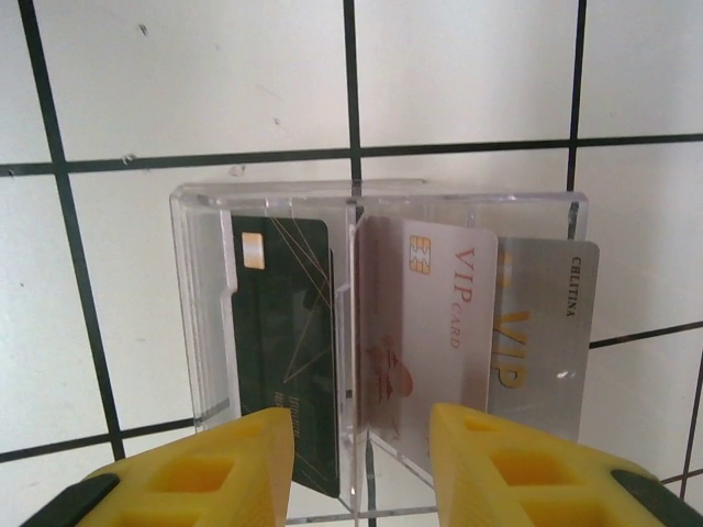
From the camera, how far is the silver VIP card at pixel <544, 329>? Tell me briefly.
Somewhere near 13.2 centimeters.
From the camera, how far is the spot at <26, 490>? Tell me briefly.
Somewhere near 15.9 centimeters.
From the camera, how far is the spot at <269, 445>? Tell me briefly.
Somewhere near 7.3 centimeters.
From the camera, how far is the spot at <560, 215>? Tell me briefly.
Somewhere near 19.0 centimeters.
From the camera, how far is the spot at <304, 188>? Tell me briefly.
Somewhere near 16.2 centimeters.
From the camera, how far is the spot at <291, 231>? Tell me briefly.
Somewhere near 12.4 centimeters.
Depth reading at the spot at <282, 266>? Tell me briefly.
About 12.7 centimeters from the camera.
